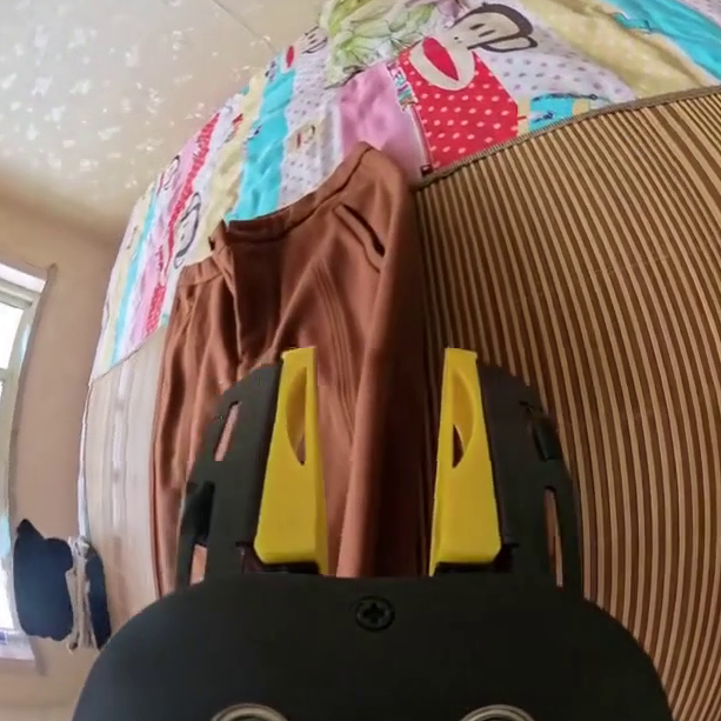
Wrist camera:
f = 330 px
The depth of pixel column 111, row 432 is 77 centimetres.
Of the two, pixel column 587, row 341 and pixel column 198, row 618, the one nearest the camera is pixel column 198, row 618.
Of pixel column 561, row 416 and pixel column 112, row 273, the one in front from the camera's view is pixel column 561, row 416.
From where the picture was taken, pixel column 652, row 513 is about 14 centimetres away.
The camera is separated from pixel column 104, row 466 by 78 centimetres.
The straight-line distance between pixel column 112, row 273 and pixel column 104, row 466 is 83 centimetres.
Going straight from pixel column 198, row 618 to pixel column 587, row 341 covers 24 centimetres.
